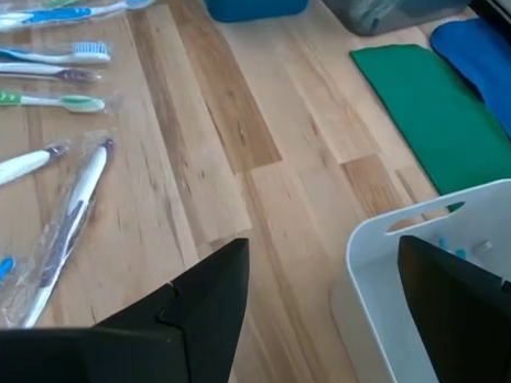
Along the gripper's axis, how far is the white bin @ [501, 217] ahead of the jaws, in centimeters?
11.7 centimeters

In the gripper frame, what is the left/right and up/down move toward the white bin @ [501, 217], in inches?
right: 4.9 inches / down: 1.8 inches

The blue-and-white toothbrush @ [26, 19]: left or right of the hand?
left

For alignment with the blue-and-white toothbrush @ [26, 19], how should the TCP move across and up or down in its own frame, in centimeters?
left: 26.4 centimeters / up: 8.8 centimeters

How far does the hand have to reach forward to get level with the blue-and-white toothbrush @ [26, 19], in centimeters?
26.7 centimeters

